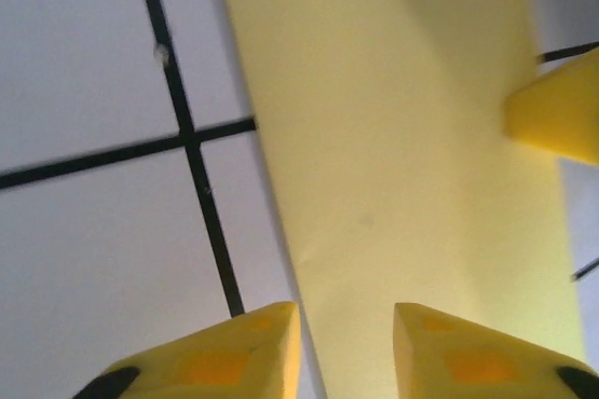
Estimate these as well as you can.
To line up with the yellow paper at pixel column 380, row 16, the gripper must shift right.
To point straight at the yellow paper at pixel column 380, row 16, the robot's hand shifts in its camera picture up.
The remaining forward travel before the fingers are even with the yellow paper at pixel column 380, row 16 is 74 mm.
